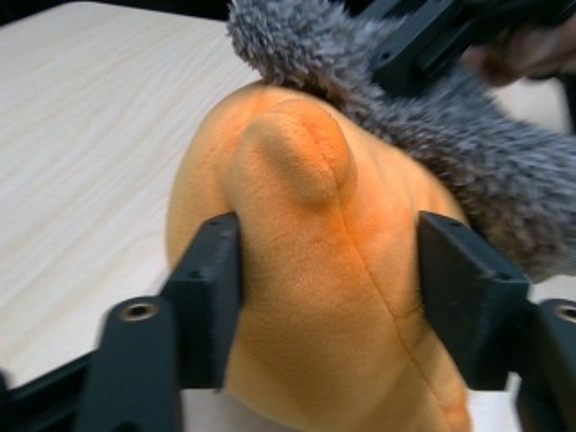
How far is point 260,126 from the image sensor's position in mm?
85

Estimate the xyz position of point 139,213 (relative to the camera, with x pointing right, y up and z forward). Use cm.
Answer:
(-9.2, 0.2, 24.3)

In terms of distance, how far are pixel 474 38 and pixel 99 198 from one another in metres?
0.23

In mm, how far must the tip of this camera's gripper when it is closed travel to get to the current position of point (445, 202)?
42

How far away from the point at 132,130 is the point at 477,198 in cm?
26.4

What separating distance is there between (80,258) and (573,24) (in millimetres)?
248

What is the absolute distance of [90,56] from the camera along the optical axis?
403mm

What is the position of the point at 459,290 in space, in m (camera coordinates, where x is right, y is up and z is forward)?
(0.035, -0.015, 0.078)

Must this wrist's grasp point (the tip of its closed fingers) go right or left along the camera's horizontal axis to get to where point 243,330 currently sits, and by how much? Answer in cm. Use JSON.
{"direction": "left", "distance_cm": 2.2}

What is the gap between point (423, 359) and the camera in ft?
0.30

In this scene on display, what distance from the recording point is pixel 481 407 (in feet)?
0.53

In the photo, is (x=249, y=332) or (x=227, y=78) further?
(x=227, y=78)

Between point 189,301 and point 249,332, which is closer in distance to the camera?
point 189,301

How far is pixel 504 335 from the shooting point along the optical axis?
0.07 m

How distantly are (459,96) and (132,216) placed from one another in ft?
0.63

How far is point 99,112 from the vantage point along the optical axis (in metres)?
0.33

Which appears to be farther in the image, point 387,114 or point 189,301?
point 387,114

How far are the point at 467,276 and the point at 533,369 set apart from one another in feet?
0.06

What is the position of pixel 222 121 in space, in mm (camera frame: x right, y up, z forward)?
(-18, 25, 106)

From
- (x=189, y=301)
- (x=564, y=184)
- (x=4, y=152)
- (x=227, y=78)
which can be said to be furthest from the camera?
(x=227, y=78)

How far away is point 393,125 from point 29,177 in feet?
0.82

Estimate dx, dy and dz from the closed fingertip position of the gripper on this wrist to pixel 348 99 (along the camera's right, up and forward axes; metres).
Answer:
(0.007, 0.044, 0.010)

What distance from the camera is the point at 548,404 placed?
62 mm

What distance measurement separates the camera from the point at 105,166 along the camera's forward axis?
0.28 m

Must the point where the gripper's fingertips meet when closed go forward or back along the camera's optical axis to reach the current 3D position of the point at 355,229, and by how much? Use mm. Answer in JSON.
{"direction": "back", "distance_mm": 26}

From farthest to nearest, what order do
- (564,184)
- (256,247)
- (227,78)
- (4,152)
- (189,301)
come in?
(227,78)
(4,152)
(564,184)
(256,247)
(189,301)

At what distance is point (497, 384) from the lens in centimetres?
7.5
